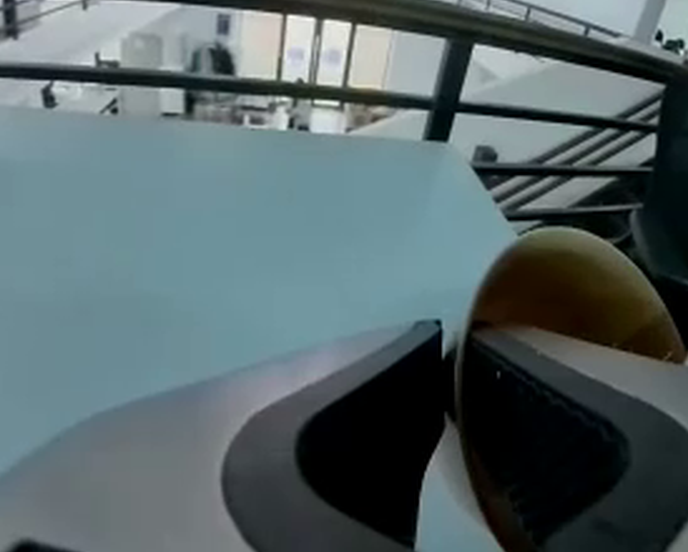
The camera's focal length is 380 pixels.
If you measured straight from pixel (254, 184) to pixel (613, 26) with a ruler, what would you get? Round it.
Approximately 4.7 m
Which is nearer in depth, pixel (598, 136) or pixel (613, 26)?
Pixel (598, 136)
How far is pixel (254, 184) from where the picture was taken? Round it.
Approximately 0.6 m
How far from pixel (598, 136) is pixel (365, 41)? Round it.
Approximately 5.0 m
